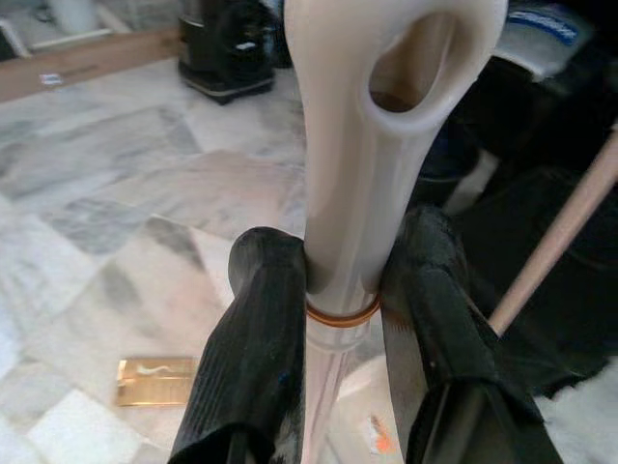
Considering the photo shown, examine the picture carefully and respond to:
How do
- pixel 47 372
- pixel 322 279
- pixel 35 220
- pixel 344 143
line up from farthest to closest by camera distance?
pixel 35 220, pixel 47 372, pixel 322 279, pixel 344 143

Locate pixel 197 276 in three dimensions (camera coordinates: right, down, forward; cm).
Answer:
(-27.9, 11.0, 95.0)

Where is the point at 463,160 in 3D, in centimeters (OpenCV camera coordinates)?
(34.9, -16.3, 90.9)

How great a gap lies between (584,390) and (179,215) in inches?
41.76

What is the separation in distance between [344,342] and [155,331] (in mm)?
844

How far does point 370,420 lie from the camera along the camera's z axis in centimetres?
78.5

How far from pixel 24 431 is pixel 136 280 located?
34.3cm

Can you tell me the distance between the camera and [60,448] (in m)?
0.710

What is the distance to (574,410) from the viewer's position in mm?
849

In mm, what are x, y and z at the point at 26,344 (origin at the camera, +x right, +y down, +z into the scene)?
(-599, 236, 819)

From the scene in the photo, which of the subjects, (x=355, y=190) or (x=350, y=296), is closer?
(x=355, y=190)

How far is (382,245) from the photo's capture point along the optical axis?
84mm

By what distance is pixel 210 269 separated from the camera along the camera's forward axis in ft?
3.171

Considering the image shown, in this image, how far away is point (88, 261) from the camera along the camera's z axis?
0.946 metres

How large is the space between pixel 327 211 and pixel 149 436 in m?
0.822

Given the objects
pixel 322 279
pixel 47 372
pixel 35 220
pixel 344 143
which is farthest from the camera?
pixel 35 220

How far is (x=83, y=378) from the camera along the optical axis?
78.9 centimetres

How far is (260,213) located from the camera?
3.573 feet

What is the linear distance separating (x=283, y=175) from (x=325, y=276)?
1.116m

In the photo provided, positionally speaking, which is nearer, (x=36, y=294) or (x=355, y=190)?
(x=355, y=190)

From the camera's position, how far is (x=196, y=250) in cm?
99.3

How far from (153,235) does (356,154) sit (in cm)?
103.2

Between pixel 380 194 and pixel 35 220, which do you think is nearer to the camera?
pixel 380 194
